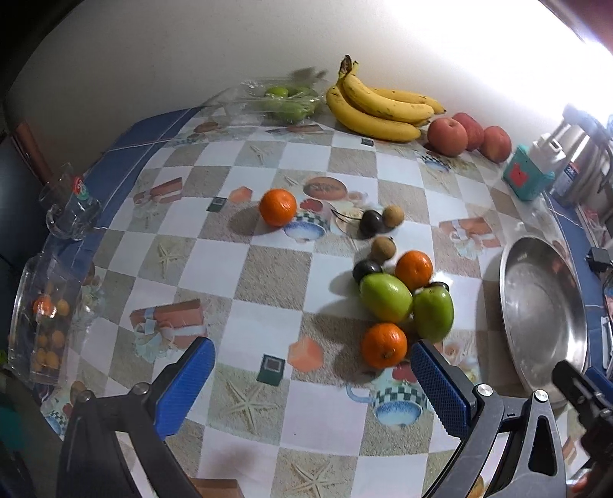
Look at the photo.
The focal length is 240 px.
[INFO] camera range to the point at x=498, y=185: 30.3 centimetres
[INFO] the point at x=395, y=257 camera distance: 23.6 centimetres
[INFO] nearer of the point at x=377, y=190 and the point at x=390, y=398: the point at x=390, y=398
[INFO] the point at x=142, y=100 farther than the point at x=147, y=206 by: 11.9 centimetres
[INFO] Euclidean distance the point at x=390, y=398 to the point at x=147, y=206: 38.0 centimetres
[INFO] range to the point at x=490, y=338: 19.2 centimetres
